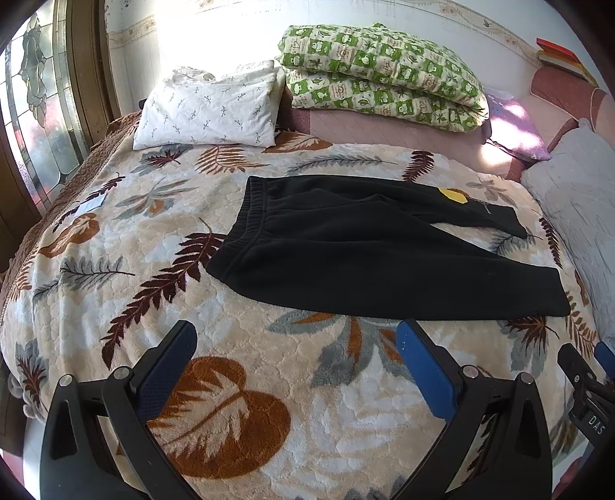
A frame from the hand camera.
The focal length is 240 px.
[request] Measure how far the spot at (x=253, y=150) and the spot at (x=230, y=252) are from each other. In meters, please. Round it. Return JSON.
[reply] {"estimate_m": 0.35}
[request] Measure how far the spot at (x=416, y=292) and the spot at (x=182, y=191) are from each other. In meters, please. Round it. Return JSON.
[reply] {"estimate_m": 0.39}
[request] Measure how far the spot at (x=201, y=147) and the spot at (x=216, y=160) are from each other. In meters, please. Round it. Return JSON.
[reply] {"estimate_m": 0.09}
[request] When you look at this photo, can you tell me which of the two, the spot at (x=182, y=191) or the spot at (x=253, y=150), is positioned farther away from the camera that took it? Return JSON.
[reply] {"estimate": "spot at (x=253, y=150)"}
